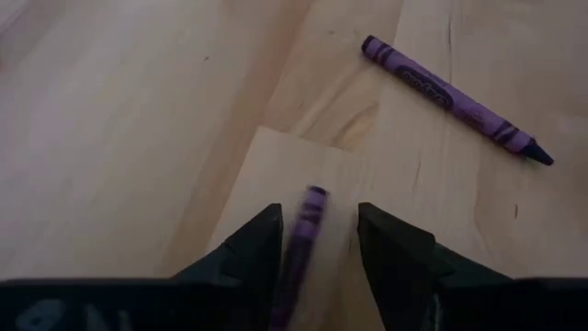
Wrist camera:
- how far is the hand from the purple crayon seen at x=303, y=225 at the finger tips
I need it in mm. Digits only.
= 8
